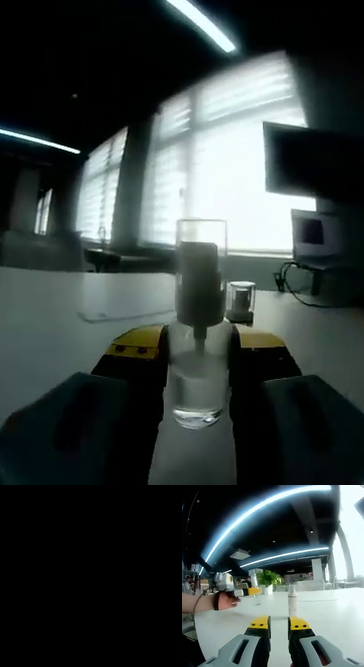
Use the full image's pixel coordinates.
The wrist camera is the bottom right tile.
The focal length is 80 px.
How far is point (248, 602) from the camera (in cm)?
55.0
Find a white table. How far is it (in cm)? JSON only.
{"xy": [347, 610], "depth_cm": 22.8}
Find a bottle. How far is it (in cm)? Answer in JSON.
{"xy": [254, 582], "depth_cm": 30.4}
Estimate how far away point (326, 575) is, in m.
4.867
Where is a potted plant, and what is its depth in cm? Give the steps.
Position in the image: (267, 578)
Edge pixels: (266, 569), (272, 589)
Span in the image = √((272 − 266)² + (589 − 569)²) = 21 px
Actual span ≈ 26.0 cm
Depth = focal length × actual span / span in the image = 80 × 26.0 / 21 = 99.0 cm
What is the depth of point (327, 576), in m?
4.809
